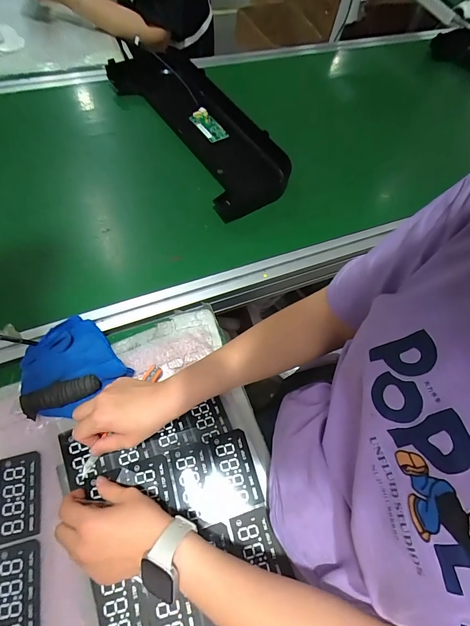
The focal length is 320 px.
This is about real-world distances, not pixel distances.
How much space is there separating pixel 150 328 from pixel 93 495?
0.23 metres

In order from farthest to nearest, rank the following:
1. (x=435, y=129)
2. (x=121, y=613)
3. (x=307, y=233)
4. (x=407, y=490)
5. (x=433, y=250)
(x=307, y=233)
(x=435, y=129)
(x=121, y=613)
(x=433, y=250)
(x=407, y=490)

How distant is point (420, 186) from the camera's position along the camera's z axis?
1.32 m

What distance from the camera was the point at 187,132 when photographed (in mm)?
674

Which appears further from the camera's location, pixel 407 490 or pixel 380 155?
pixel 380 155

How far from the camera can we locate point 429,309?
0.684ft

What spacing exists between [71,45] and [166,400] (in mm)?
989

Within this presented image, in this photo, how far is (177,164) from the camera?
2.328 ft

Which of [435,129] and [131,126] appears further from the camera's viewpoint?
[435,129]

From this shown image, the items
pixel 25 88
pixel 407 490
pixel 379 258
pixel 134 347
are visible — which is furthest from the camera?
pixel 25 88

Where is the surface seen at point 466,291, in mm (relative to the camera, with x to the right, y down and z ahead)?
(136, -12, 190)

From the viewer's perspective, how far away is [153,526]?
32.6 centimetres

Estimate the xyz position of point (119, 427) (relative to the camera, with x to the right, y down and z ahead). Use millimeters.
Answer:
(-131, 129, 365)

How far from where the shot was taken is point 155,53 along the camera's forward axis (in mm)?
731

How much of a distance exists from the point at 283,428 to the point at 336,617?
6.38 inches

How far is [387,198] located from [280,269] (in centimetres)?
104.9

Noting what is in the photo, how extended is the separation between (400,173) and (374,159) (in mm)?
137

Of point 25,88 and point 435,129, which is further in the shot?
point 435,129

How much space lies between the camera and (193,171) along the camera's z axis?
67.9 centimetres

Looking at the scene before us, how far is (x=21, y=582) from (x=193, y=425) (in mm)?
240

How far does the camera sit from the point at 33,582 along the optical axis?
34.9 centimetres

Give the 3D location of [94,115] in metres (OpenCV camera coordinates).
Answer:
(-0.321, -0.453, 0.741)

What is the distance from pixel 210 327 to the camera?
513 mm
